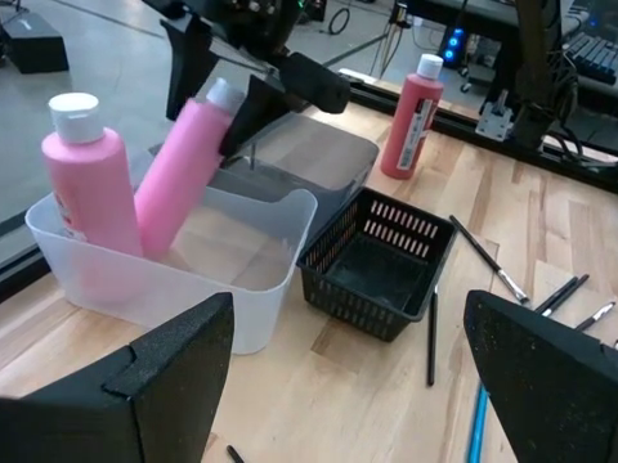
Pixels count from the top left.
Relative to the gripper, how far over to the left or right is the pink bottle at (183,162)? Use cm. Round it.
12 left

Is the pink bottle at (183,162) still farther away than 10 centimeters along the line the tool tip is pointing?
yep

